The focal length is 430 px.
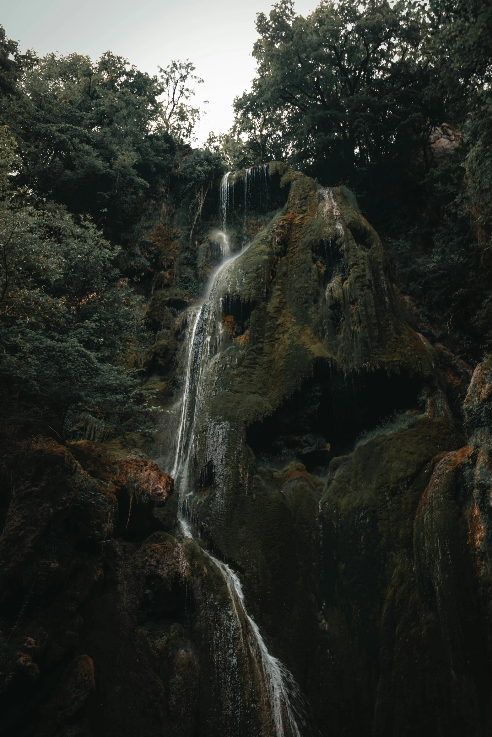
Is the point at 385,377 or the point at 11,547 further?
the point at 385,377

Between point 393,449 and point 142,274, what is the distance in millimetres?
13476

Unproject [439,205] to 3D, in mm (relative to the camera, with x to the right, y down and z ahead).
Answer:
(7558, -6364, 16906)

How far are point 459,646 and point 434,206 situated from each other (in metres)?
15.5

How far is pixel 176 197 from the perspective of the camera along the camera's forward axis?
21.0 meters

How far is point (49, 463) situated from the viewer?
6176 millimetres

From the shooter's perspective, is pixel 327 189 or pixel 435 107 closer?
pixel 327 189

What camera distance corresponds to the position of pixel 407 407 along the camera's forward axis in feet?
32.7

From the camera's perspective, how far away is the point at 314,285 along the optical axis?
38.8 feet

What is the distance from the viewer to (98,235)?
1442cm

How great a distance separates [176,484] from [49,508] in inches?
191

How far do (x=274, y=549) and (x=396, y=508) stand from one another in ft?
8.20

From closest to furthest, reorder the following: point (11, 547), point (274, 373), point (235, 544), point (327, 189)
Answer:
point (11, 547) → point (235, 544) → point (274, 373) → point (327, 189)

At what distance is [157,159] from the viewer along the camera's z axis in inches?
842

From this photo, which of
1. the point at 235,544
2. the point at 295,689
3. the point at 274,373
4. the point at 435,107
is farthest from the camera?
the point at 435,107

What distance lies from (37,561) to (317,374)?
6992 millimetres

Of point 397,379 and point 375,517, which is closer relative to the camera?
point 375,517

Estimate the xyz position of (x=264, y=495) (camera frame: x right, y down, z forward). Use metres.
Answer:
(0.40, 2.68, 9.14)

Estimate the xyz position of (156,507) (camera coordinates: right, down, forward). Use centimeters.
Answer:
(-169, 263, 818)

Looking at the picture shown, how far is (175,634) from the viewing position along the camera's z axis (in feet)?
21.9

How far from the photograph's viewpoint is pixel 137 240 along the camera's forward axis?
19.7m

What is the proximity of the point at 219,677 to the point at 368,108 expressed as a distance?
1993cm

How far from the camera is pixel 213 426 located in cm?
1012
